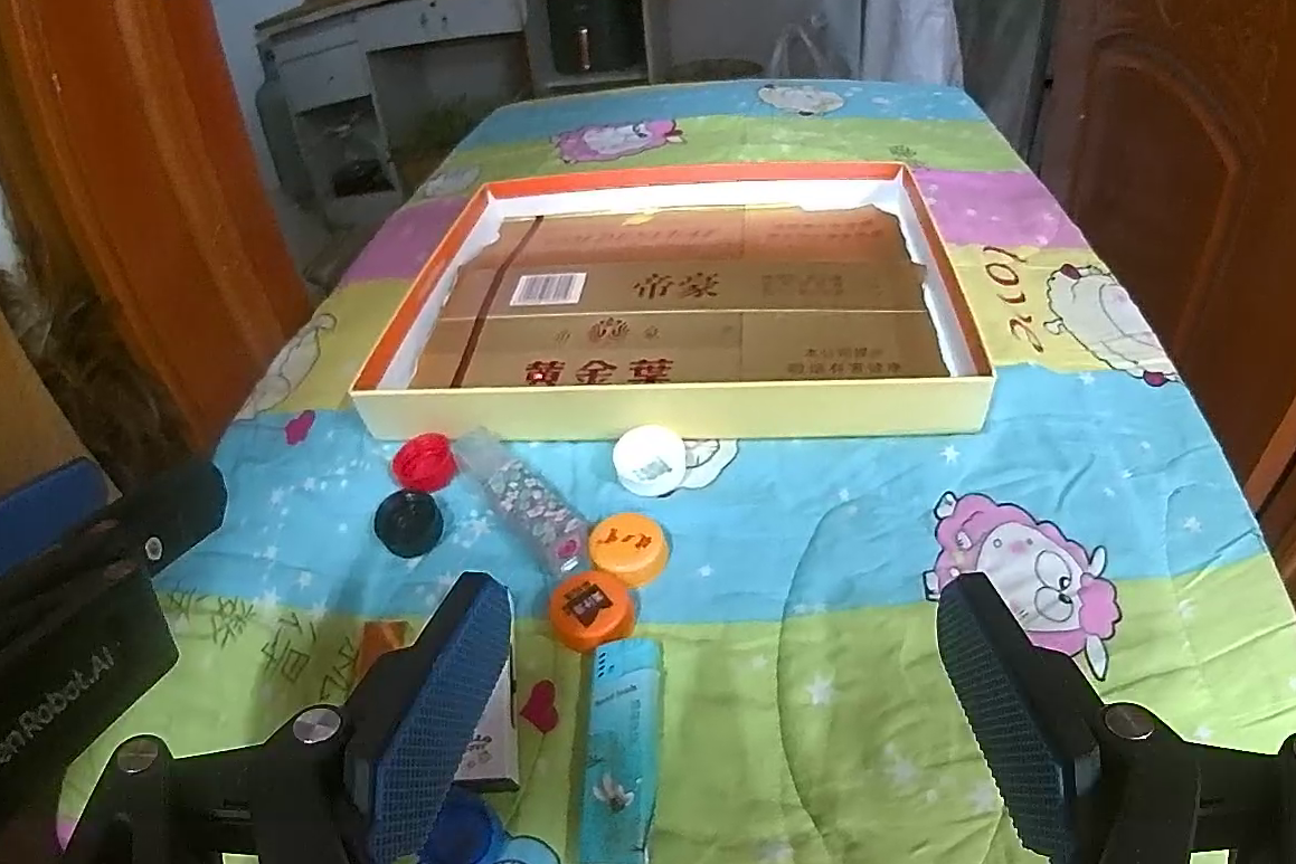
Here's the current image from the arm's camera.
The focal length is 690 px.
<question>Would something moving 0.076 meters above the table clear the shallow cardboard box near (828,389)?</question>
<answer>yes</answer>
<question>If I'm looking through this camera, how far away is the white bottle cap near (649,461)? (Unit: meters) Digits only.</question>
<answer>0.296</answer>
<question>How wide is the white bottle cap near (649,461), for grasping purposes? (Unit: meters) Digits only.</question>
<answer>0.031</answer>
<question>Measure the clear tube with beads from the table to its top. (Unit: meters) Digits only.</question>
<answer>0.017</answer>
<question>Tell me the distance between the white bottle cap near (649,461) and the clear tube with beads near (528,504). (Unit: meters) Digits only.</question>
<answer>0.057</answer>
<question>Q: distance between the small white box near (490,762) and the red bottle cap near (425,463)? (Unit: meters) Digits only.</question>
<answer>0.147</answer>
